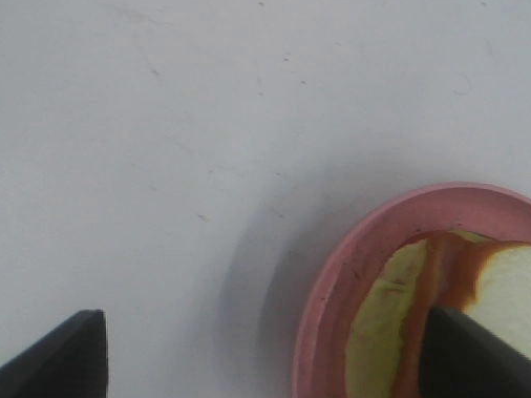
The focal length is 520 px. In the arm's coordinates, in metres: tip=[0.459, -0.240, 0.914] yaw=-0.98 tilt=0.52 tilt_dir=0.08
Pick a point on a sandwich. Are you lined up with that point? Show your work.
Sandwich: at (530, 313)
Going straight down, the gripper lands at: (175, 294)
Error right in the picture ≈ 0.170 m
Error up in the picture ≈ -0.008 m
Picture right, in the arm's axes = (cos(yaw), sin(yaw)) = (cos(-0.98), sin(-0.98)) = (0.557, -0.830)
Picture up, in the arm's axes = (-sin(yaw), cos(yaw)) = (0.830, 0.557)
Move = error right * picture right + error up * picture up = 0.170 * (0.557, -0.830) + (-0.008) * (0.830, 0.557) = (0.088, -0.146) m
Target = tip + move = (0.459, -0.240) + (0.088, -0.146) = (0.547, -0.386) m
Distance to move = sqrt(0.088^2 + (-0.146)^2) = 0.170 m
Lined up (within 0.02 m)? 0.170 >= 0.02, so no
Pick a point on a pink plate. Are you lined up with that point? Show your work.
Pink plate: at (322, 325)
Going straight down, the gripper lands at: (175, 294)
Error right in the picture ≈ 0.075 m
Error up in the picture ≈ -0.017 m
Picture right, in the arm's axes = (cos(yaw), sin(yaw)) = (cos(-0.98), sin(-0.98)) = (0.557, -0.830)
Picture up, in the arm's axes = (-sin(yaw), cos(yaw)) = (0.830, 0.557)
Move = error right * picture right + error up * picture up = 0.075 * (0.557, -0.830) + (-0.017) * (0.830, 0.557) = (0.028, -0.072) m
Target = tip + move = (0.459, -0.240) + (0.028, -0.072) = (0.487, -0.312) m
Distance to move = sqrt(0.028^2 + (-0.072)^2) = 0.077 m
Lined up (within 0.02 m)? 0.077 >= 0.02, so no
